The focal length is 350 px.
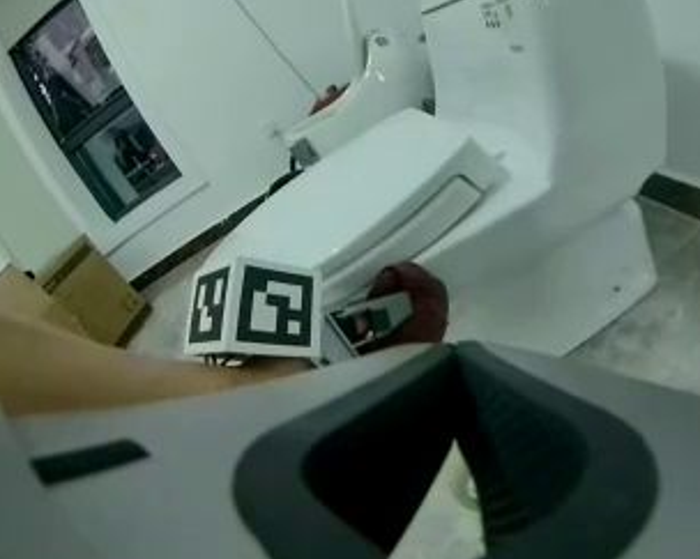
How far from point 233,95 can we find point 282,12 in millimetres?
552

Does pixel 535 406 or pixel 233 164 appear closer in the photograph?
pixel 535 406

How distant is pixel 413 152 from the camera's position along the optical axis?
41.0 centimetres

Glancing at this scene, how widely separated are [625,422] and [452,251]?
1.055ft

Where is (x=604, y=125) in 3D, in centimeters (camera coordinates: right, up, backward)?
(27.7, 15.9, -28.7)

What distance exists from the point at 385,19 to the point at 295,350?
6.696 feet

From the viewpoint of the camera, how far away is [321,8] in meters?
1.599

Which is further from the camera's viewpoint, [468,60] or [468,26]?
[468,60]

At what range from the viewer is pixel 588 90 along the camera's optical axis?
26.5cm

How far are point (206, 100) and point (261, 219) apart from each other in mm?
1720

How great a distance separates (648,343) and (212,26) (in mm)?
2316

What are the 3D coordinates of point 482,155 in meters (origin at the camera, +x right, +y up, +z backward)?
(0.149, 0.139, -0.359)

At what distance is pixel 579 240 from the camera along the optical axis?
18.43 inches

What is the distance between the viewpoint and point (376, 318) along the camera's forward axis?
0.313m

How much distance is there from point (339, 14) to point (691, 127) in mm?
1888

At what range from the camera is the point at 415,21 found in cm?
130.2

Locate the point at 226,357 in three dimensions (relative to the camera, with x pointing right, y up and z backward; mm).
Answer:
(-81, -53, -244)

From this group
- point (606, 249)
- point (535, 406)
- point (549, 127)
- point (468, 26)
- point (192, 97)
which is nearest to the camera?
point (535, 406)

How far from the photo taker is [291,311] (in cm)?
25.5

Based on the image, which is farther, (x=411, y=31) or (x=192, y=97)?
(x=192, y=97)

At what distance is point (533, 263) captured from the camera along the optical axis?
48.6cm

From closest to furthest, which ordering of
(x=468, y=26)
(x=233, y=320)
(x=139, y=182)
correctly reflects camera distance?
(x=233, y=320), (x=468, y=26), (x=139, y=182)

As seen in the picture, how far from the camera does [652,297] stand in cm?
51.5
